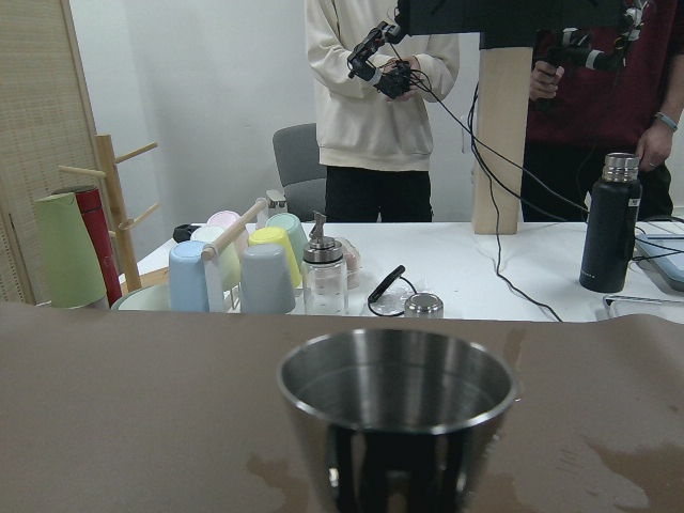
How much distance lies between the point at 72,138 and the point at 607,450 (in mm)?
1684

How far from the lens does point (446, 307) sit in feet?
2.682

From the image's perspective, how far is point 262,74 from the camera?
2.289m

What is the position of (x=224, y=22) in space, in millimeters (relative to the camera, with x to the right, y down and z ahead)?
(-525, -1056, 2218)

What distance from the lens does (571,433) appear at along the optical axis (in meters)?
0.390

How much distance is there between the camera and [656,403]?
1.368 ft

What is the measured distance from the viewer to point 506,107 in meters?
1.030

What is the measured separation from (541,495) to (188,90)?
2.372m

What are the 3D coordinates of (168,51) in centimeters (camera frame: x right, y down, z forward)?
(-79.8, -95.1, 227.5)

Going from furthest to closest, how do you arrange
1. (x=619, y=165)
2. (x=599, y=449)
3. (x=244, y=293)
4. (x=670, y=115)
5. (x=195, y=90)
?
(x=195, y=90)
(x=670, y=115)
(x=619, y=165)
(x=244, y=293)
(x=599, y=449)

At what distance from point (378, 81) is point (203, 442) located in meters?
1.100

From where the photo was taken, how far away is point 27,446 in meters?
0.403

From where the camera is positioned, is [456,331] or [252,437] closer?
[252,437]

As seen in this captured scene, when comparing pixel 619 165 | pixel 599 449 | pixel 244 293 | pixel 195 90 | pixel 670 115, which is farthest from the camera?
pixel 195 90

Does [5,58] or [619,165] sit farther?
[5,58]

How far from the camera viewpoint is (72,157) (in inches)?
62.11

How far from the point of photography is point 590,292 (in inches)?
33.15

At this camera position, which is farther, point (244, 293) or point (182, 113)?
point (182, 113)

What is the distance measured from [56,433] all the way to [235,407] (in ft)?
0.490

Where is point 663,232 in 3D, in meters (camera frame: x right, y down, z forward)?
(0.705, -0.059, 1.090)

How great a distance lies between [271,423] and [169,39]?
2.282 meters

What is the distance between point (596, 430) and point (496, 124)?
2.571 feet

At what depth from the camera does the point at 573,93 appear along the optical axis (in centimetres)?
133.4
